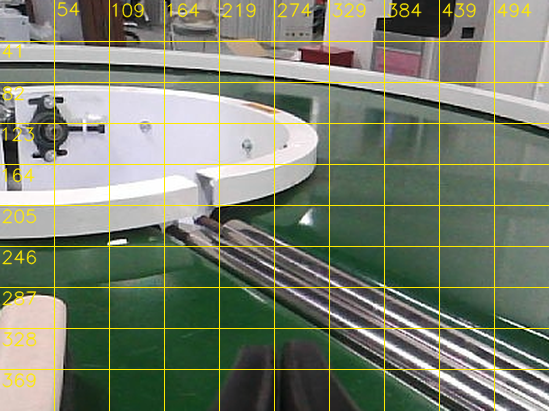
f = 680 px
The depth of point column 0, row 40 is 203.1cm.
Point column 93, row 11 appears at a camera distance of 208.1cm.
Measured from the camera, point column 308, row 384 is 9.9cm away.
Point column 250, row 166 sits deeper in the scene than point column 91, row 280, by 20.1cm.
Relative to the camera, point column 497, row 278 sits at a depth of 61.2cm.
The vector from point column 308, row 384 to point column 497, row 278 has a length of 55.0cm.
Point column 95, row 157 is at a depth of 116.6cm.
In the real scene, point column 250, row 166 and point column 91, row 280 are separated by 25.8cm, point to point.
